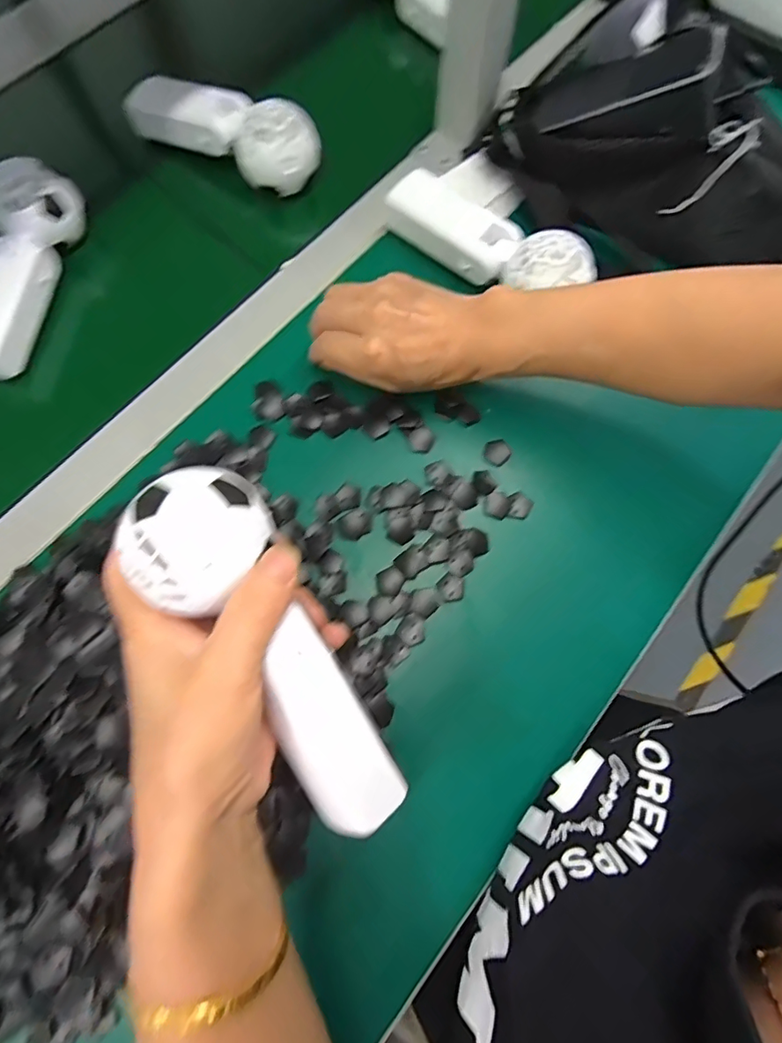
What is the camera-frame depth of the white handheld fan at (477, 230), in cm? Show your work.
Edge pixels: (387, 194), (591, 283)
Real size across the view ~ 16.8 cm
Size in pixels = sqrt((591 - 387)**2 + (283 - 194)**2) = 223 px
Focal length ~ 510 px
Depth = focal length * real size / size in pixels = 510 * 16.8 / 223 = 38.4 cm
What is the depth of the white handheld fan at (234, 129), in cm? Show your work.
Edge pixels: (138, 84), (320, 165)
Real size across the view ~ 16.4 cm
Size in pixels = sqrt((320 - 138)**2 + (165 - 84)**2) = 199 px
Depth = focal length * real size / size in pixels = 510 * 16.4 / 199 = 42.0 cm
